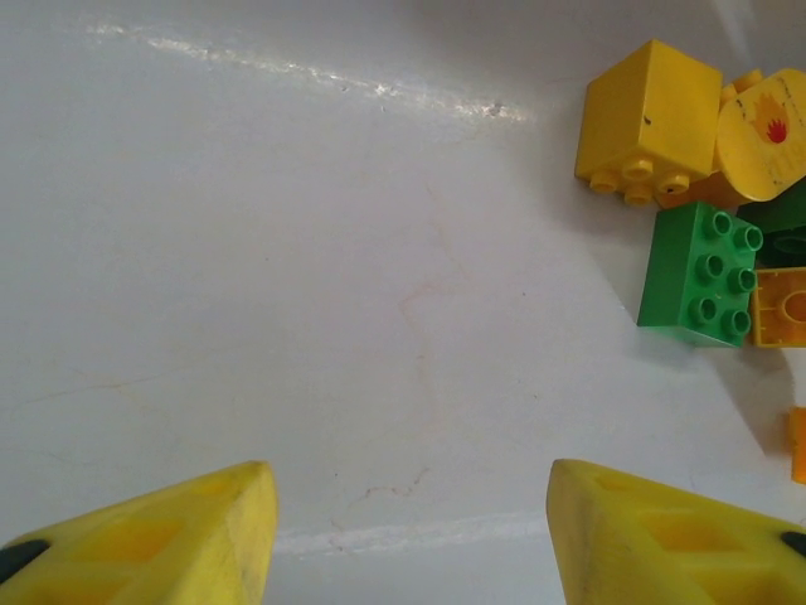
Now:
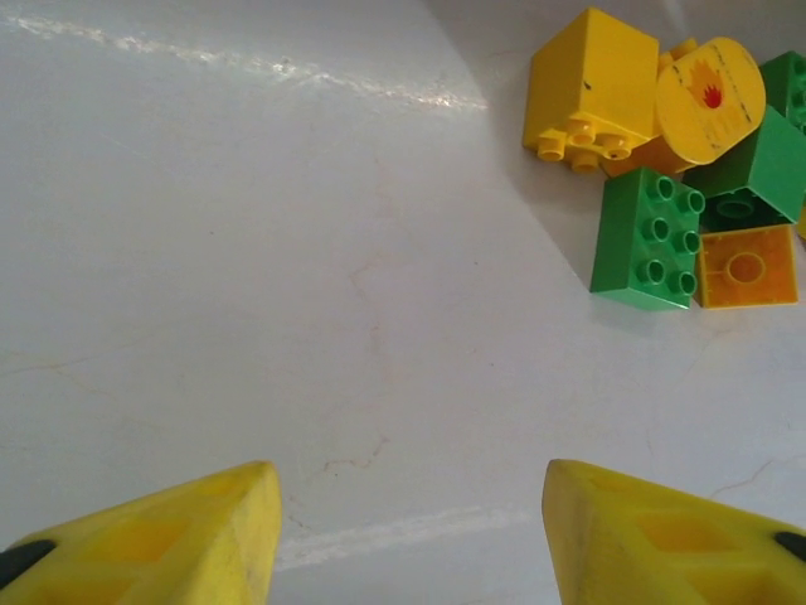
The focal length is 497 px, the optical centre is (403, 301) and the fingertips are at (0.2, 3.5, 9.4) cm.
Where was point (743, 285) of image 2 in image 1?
[798, 323]
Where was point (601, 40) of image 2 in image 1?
[663, 73]
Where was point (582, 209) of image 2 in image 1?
[632, 242]
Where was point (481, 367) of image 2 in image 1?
[525, 399]
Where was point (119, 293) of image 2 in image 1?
[175, 315]
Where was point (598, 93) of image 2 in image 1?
[658, 128]
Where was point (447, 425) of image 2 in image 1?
[488, 456]
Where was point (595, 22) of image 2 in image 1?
[657, 53]
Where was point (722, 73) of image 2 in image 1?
[787, 107]
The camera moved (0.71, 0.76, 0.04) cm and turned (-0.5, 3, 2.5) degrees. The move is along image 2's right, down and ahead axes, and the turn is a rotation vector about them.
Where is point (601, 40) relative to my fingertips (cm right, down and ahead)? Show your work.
Match in image 1: (663, 73)
Lens distortion: small
Corrected for the turn = (663, 73) rotated by (0.5, -3, -2.5) degrees = (622, 63)
Disparity in y = 63 - 40 = 23 px
Pixels from centre = 63 - 301 = -238 px
Depth = (focal length × move down - pixels from centre × move ahead) / disparity = (497 × 0.76 - (-238) × 0.04) / 23 = (377.72 - (-9.52)) / 23 = 387.24 / 23 = 16.8 cm
Right of the camera = (x - centre x) × depth / focal length = (601 - 403) × 16.8 / 497 = 6.7 cm
Down from the camera = (y - centre y) × depth / focal length = (40 - 301) × 16.8 / 497 = -8.8 cm
From the fingertips = (right, down, depth) - fingertips = (6.7, -8.8, 16.8) - (0.2, 3.5, 9.4) = (6.5, -12.3, 7.4) cm
Between the fingers? no
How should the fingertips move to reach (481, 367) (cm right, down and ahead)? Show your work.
Match in image 1: (525, 399)
Lens distortion: small
Corrected for the turn = (525, 399) rotated by (0.5, -3, -2.5) degrees = (502, 389)
Disparity in y = 389 - 367 = 22 px
Pixels from centre = 389 - 301 = 88 px
Depth = (focal length × move down - pixels from centre × move ahead) / disparity = (497 × 0.76 - 88 × 0.04) / 22 = (377.72 - 3.52) / 22 = 374.2 / 22 = 17.0 cm
Right of the camera = (x - centre x) × depth / focal length = (481 - 403) × 17.0 / 497 = 2.7 cm
Down from the camera = (y - centre y) × depth / focal length = (367 - 301) × 17.0 / 497 = 2.3 cm
From the fingertips = (right, down, depth) - fingertips = (2.7, 2.3, 17.0) - (0.2, 3.5, 9.4) = (2.5, -1.2, 7.6) cm
Between the fingers? no
